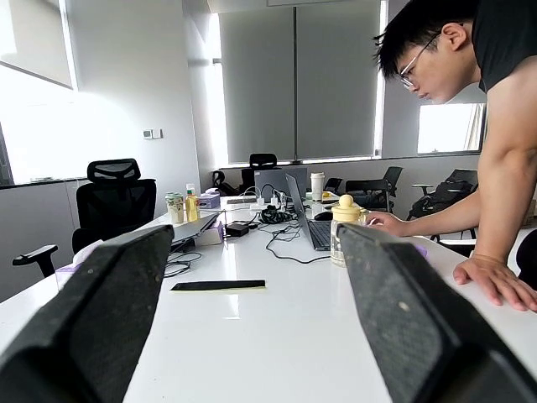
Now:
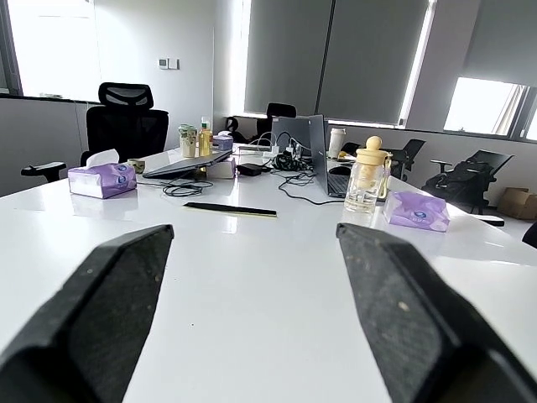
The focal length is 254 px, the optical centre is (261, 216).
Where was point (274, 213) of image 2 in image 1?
[263, 284]
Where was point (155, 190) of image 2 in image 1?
hidden
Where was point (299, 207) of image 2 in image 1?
[287, 270]
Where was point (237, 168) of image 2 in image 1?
[225, 230]
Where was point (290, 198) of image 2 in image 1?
[278, 260]
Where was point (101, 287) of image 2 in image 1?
on the gripper
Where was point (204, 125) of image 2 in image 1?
[189, 191]
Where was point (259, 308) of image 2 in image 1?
out of view
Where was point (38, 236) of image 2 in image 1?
hidden
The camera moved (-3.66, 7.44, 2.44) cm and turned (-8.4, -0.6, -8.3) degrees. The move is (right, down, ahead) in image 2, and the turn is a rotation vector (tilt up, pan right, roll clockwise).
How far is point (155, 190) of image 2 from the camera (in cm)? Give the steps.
In image 1: hidden, so can't triangulate
Depth by eye: about 69.8 cm
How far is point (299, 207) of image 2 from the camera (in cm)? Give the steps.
In image 1: (287, 270)
Lens distortion: small
With the camera's turn undone = (287, 270) rotated by (8.4, 0.6, 8.3) degrees = (284, 235)
Disparity in y = 235 - 207 = 28 px
Pixels from centre = 235 - 216 = 19 px
Depth = (focal length * move down - pixels from centre * move ahead) / disparity = (254 * 7.44 - 19 * 2.44) / 28 = (1889.76 - 46.36) / 28 = 1843.4 / 28 = 65.8 cm
